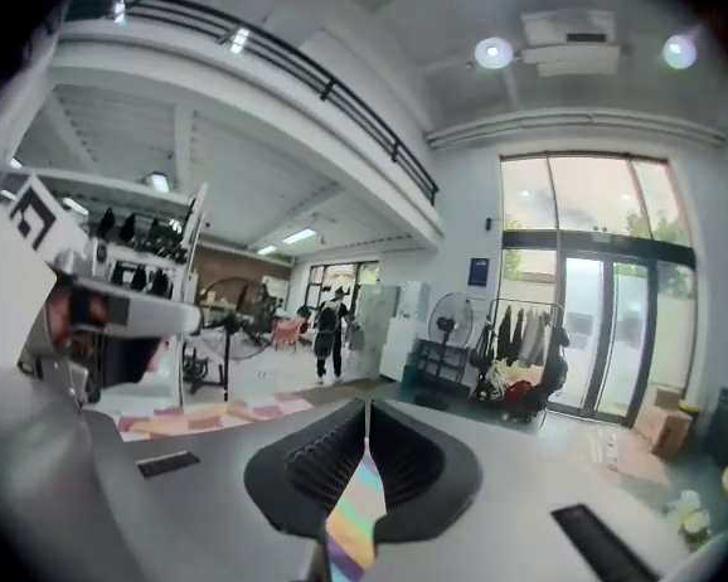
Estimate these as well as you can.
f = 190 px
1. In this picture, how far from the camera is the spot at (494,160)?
275.3 cm
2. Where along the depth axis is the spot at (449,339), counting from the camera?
227.6 cm
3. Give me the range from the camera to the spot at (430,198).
333.8 cm
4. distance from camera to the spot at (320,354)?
292.2 cm
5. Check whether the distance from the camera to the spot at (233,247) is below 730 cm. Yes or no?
yes
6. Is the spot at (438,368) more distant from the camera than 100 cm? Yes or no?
yes
